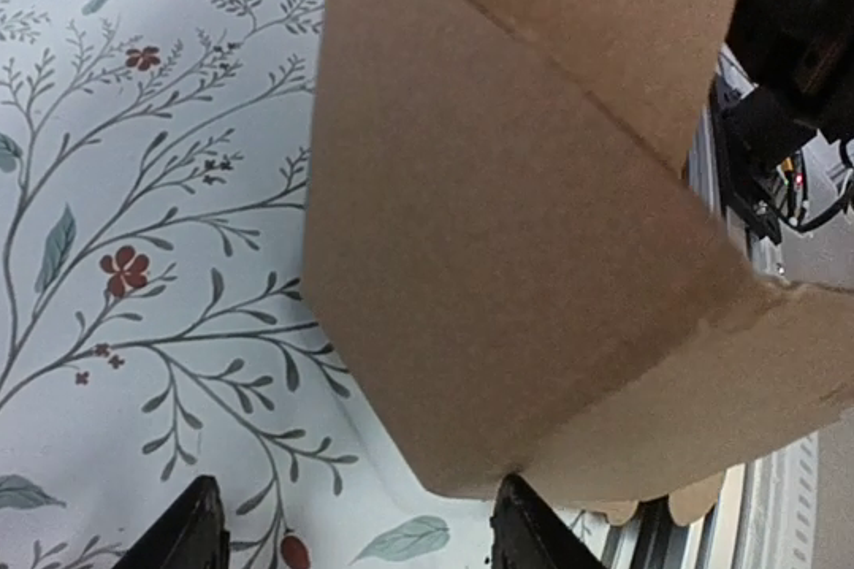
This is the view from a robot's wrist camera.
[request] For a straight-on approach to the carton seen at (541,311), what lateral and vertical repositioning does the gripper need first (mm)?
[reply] 24 right, then 47 up
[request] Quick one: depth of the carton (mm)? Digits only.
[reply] 70
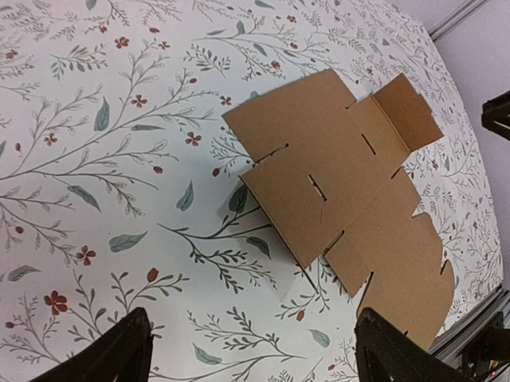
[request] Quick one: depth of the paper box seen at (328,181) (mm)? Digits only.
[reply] 272
